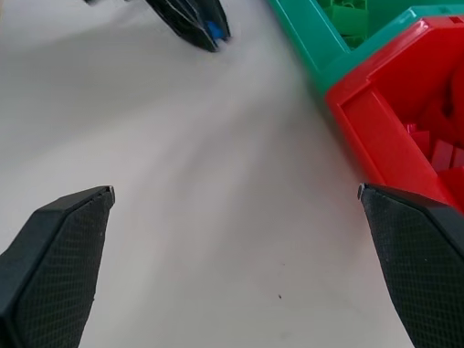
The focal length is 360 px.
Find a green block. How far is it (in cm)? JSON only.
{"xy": [351, 21], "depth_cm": 26.3}
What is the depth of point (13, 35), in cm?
26.2
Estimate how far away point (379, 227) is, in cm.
9.4
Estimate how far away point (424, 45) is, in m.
0.194
